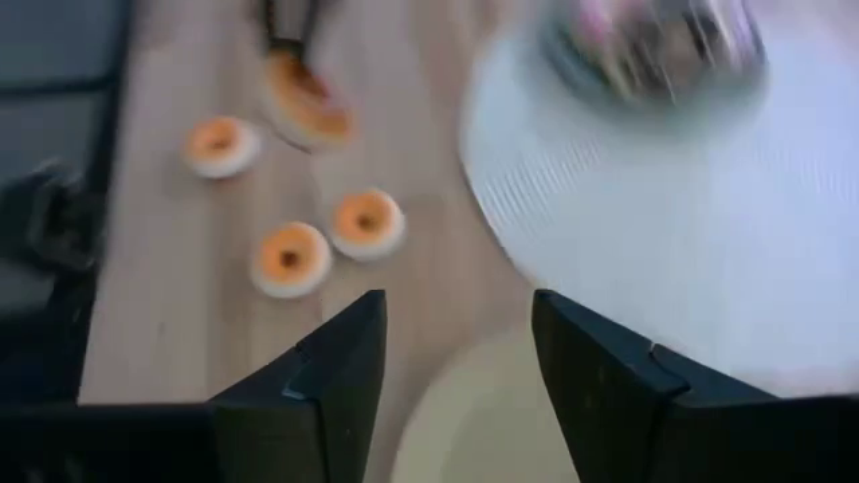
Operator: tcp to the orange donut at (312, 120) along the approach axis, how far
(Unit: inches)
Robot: About 3 in
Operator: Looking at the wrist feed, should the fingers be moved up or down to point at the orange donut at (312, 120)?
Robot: Up
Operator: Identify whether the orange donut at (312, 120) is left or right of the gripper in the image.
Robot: Left
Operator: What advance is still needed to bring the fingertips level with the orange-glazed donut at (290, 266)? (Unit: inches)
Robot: About 6 in
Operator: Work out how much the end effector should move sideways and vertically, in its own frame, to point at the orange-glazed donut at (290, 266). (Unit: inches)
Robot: 4 in left, 2 in down
